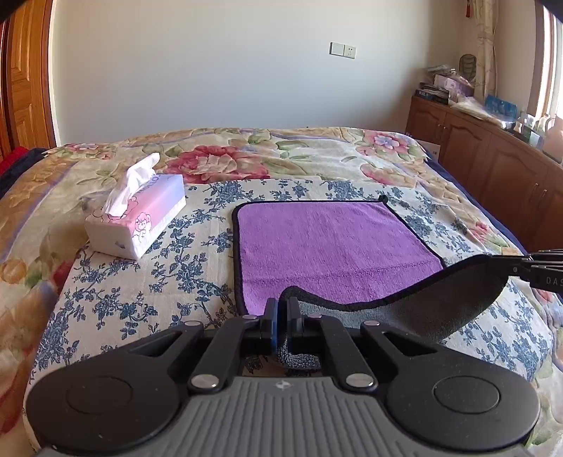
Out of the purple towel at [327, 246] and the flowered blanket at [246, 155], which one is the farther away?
flowered blanket

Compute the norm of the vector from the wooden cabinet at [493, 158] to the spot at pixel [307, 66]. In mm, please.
1204

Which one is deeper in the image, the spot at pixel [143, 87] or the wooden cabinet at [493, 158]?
spot at pixel [143, 87]

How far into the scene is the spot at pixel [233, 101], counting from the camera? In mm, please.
1421

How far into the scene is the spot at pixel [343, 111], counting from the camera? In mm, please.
1567

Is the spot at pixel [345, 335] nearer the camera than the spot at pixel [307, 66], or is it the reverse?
spot at pixel [345, 335]

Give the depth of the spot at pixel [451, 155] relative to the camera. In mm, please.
1292

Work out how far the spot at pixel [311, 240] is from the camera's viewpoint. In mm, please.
366

